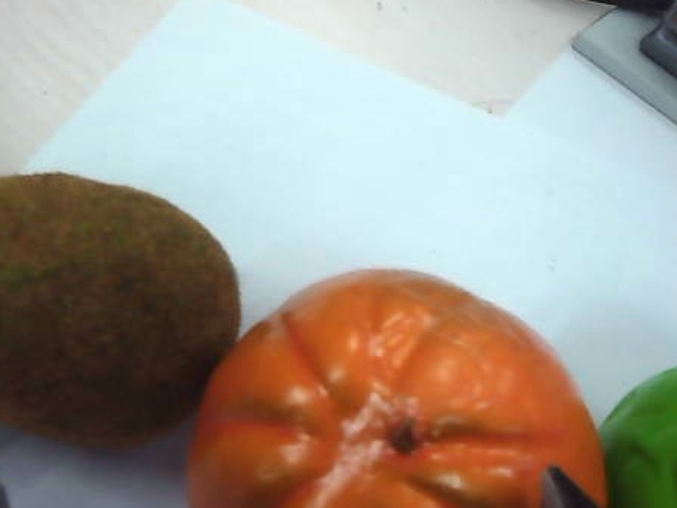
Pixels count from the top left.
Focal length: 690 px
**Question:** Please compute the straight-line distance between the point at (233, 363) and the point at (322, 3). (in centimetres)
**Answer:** Close to 17.5 cm.

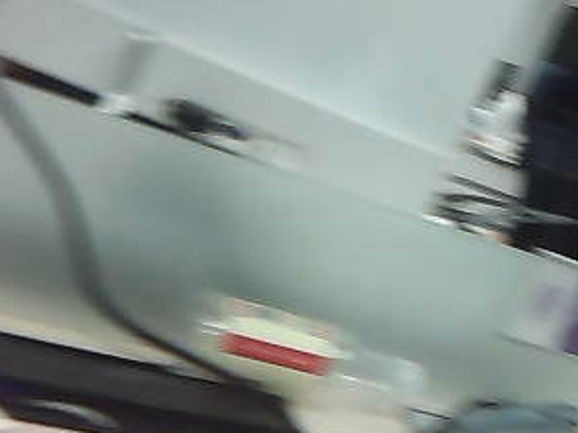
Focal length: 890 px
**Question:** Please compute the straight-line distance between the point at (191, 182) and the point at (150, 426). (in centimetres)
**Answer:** Close to 18.5 cm.

